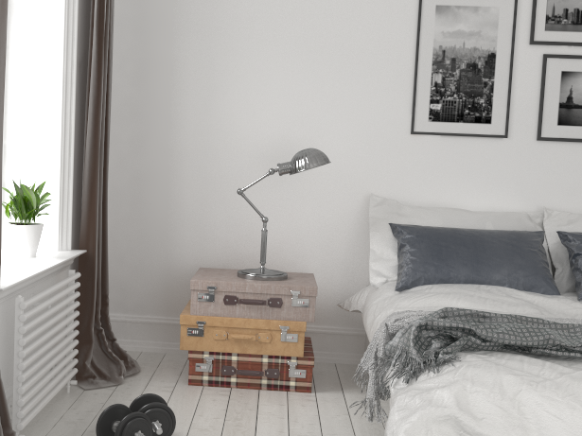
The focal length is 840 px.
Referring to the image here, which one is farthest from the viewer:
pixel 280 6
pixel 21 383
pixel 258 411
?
pixel 280 6

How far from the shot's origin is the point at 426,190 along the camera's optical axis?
16.3 feet

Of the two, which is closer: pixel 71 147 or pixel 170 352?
pixel 71 147

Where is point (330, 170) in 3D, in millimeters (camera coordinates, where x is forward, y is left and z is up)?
(4944, -228, 276)

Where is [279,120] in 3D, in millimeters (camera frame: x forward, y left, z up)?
(4920, 69, 568)

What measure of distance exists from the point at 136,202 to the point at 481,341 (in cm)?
251

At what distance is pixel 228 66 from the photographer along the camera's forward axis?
16.0 feet

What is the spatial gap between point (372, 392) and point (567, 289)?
161cm

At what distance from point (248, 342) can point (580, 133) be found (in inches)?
89.0

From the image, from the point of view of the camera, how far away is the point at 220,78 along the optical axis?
4.90 meters

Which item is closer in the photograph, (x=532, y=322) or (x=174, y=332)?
(x=532, y=322)

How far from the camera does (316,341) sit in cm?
500

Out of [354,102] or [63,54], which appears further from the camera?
[354,102]

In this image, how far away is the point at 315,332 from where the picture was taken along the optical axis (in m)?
4.99

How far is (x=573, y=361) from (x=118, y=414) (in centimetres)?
174

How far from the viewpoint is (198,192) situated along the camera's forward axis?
494cm

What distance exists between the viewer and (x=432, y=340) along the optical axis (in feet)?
10.1

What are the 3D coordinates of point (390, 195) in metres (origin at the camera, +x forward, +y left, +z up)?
(4.96, -0.57, 0.13)

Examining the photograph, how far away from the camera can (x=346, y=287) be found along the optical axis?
197 inches

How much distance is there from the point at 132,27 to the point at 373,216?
177cm

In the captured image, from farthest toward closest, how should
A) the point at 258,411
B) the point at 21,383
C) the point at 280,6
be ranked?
the point at 280,6, the point at 258,411, the point at 21,383

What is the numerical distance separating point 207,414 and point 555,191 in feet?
8.03

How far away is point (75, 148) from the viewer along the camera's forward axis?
4241 millimetres
